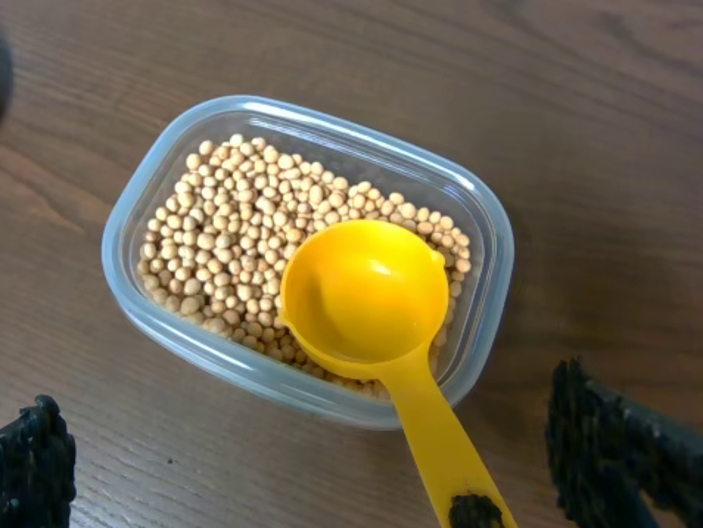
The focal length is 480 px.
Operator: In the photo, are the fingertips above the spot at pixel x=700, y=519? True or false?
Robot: true
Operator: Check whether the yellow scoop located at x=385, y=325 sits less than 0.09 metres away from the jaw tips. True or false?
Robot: false
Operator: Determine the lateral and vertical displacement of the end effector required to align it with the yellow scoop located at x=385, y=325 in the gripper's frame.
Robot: right by 0.040 metres; down by 0.039 metres
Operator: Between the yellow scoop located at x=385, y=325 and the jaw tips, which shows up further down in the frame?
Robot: the jaw tips
